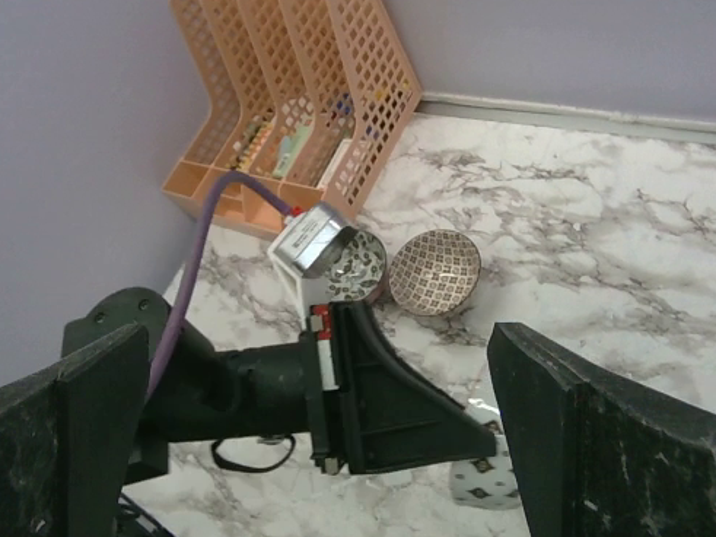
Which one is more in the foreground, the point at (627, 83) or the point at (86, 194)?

the point at (627, 83)

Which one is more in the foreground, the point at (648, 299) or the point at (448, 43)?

the point at (648, 299)

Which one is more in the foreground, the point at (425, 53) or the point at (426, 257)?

the point at (426, 257)

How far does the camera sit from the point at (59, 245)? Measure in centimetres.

approximately 84.1 cm

